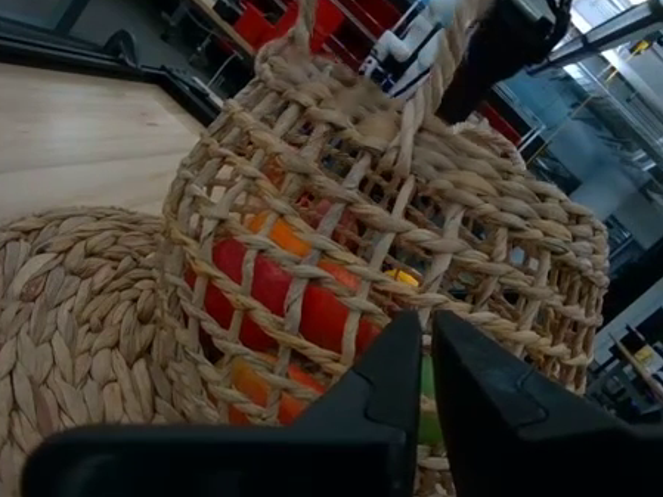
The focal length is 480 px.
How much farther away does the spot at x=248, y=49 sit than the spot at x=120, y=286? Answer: 6.5 feet.
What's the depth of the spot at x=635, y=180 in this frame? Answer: 13.7 feet.
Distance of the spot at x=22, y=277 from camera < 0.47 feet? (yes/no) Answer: No.
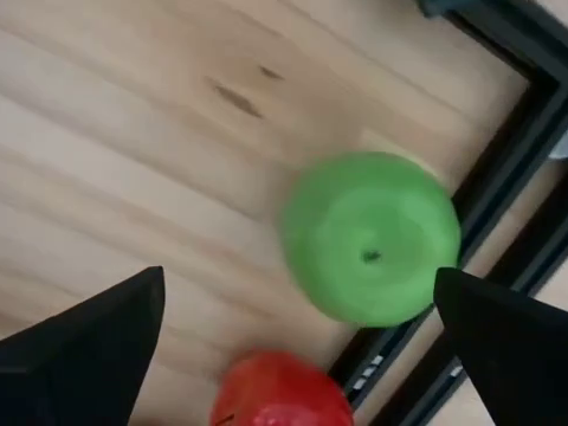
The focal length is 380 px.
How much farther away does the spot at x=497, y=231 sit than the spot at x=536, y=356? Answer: 0.5 feet.
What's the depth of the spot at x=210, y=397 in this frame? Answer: 0.8 feet.
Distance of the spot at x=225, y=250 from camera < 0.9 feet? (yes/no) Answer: Yes.
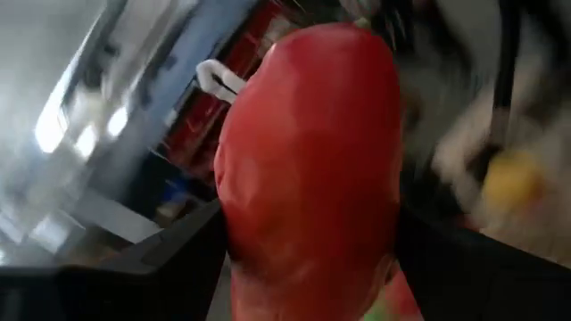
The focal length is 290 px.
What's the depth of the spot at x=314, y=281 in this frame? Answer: 0.3 feet.
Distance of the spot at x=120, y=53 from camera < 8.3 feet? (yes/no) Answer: No.
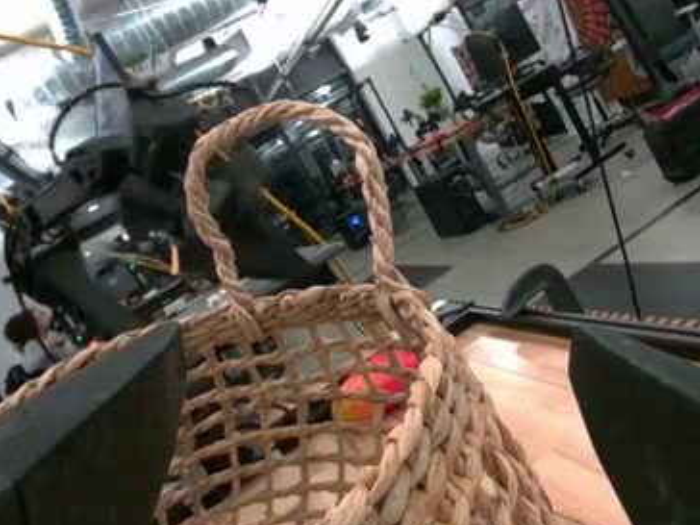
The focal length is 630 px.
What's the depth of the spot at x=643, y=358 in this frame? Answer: 0.3 feet.
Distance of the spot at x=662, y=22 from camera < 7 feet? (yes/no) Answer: No.
